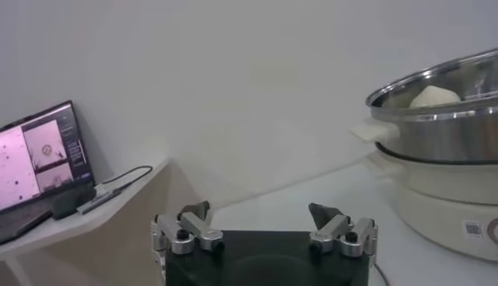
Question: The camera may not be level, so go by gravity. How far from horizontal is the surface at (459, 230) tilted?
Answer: 89 deg

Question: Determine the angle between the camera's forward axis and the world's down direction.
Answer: 76 deg

